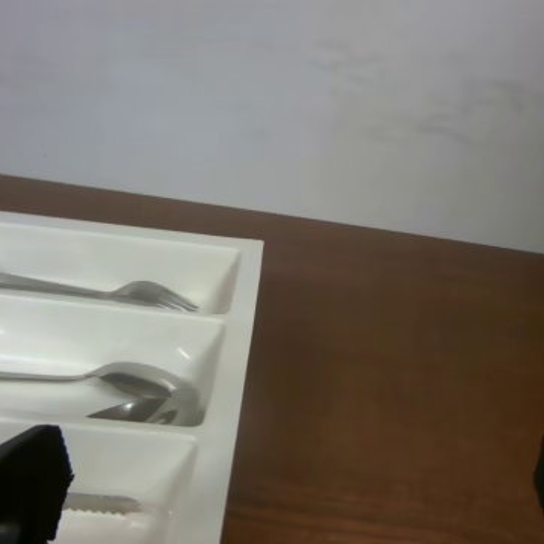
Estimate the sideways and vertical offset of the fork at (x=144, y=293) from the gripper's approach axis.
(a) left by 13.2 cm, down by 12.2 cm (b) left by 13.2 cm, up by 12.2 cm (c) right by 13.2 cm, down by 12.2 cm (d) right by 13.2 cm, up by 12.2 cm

a

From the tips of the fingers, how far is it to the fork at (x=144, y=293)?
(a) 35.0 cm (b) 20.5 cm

a

